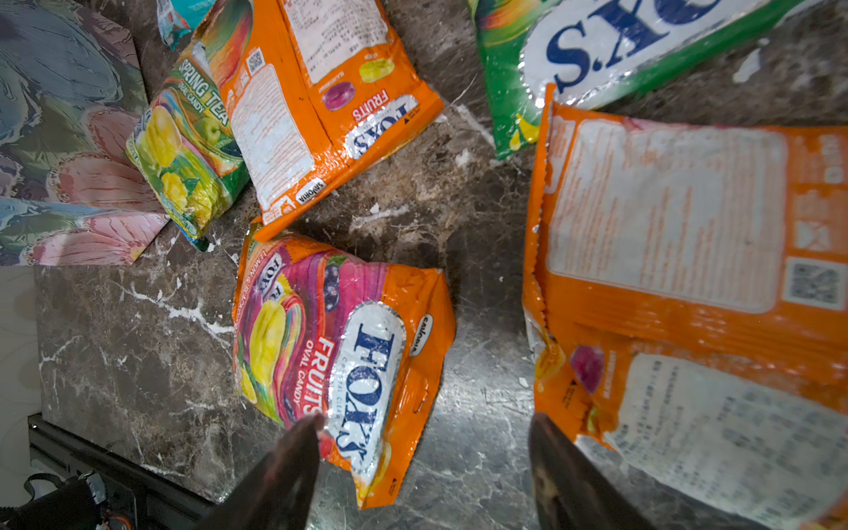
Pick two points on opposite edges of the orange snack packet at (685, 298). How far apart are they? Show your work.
Real size: about 12.3 cm
Edges: (685, 125), (685, 493)
Apparent size = 493 - 125 = 368 px
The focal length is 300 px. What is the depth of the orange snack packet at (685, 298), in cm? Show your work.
Distance = focal length * real size / apparent size = 300 * 12.3 / 368 = 10.0 cm
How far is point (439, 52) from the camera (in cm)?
16.5
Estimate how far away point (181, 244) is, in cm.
28.5
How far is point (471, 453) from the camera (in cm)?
16.2
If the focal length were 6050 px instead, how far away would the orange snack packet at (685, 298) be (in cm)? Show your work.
Distance = focal length * real size / apparent size = 6050 * 12.3 / 368 = 202.2 cm
